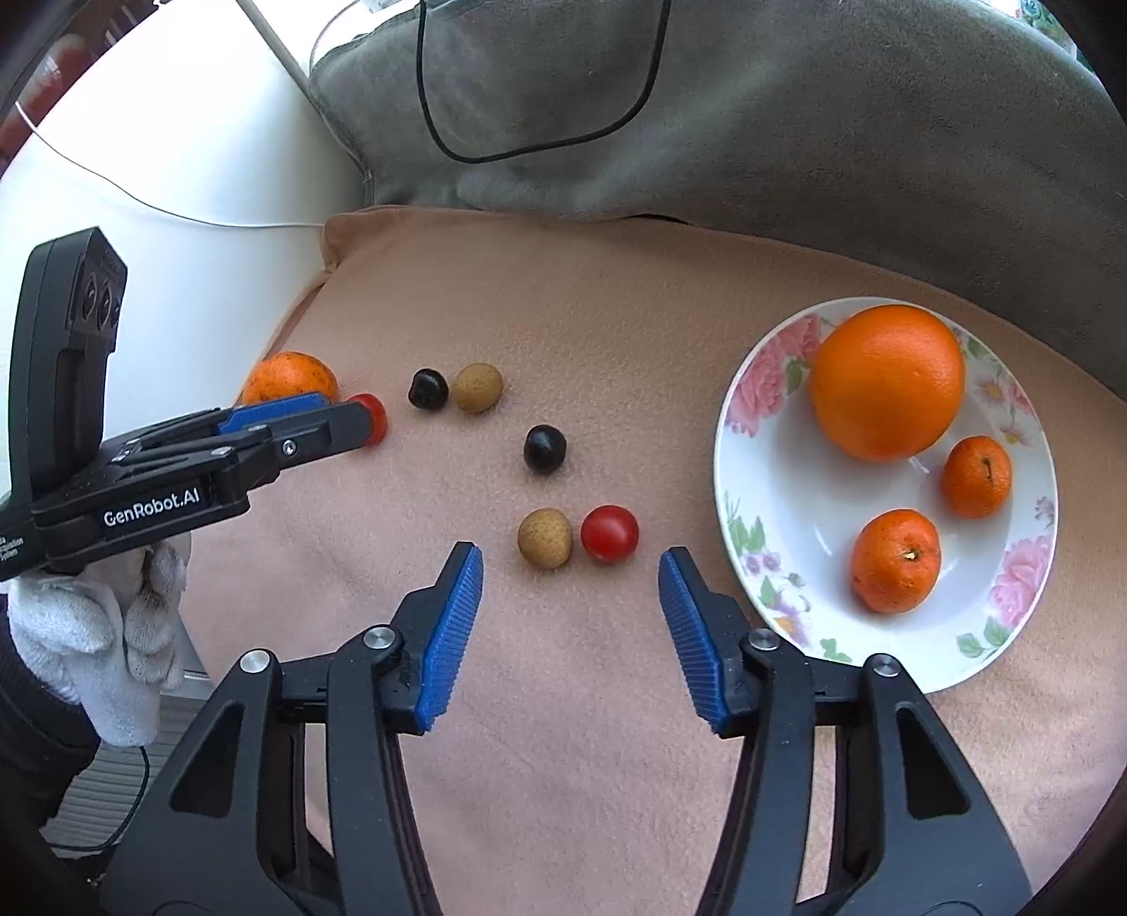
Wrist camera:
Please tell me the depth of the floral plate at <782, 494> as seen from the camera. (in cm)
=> About 16.7 cm
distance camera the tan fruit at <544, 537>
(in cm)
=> About 18.4 cm
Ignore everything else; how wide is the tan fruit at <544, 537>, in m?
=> About 0.025 m
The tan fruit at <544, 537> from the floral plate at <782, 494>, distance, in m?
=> About 0.104 m
